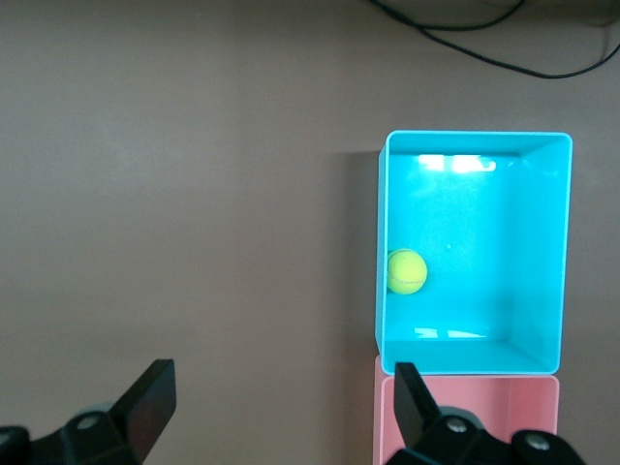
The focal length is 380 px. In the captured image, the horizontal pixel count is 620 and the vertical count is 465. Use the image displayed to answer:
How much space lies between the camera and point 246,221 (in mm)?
579

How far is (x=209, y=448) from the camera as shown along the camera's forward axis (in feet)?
1.969

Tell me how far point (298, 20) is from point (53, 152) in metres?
0.424

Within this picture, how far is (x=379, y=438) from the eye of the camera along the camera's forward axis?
56.5 cm

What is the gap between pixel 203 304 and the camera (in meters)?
0.586

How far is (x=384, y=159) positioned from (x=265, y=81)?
21.9 cm

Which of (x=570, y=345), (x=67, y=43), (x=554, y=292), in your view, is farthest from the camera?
(x=570, y=345)

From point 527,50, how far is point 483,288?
37.1cm

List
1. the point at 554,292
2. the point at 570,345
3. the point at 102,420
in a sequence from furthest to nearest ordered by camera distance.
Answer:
1. the point at 570,345
2. the point at 554,292
3. the point at 102,420

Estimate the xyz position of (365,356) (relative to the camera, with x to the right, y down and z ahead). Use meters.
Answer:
(0.085, 0.194, 0.595)

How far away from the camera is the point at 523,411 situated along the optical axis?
571mm

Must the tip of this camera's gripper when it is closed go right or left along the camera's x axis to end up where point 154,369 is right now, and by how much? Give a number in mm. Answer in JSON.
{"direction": "left", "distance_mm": 47}

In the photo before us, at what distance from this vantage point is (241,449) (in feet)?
1.972

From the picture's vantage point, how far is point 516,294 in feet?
1.915

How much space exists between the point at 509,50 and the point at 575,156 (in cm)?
19.4

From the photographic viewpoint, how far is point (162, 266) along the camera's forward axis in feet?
1.907

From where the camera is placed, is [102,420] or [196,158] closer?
[102,420]

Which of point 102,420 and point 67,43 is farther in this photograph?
point 67,43

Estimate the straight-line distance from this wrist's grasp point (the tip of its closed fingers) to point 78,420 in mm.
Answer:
81

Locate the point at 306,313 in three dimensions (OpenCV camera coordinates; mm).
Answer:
(-9, 125, 589)

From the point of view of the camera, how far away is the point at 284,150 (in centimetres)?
57.2

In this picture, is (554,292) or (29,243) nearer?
(554,292)

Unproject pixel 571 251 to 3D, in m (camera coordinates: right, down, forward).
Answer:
(0.409, 0.027, 0.587)

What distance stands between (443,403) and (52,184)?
0.702 m

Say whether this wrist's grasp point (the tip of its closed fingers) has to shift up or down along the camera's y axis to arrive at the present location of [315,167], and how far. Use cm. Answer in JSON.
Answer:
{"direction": "up", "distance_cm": 16.2}

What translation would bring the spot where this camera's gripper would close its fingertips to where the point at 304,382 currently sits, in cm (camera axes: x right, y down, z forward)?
(-0.2, 17.6, 43.2)

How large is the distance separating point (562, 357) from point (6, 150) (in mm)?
930
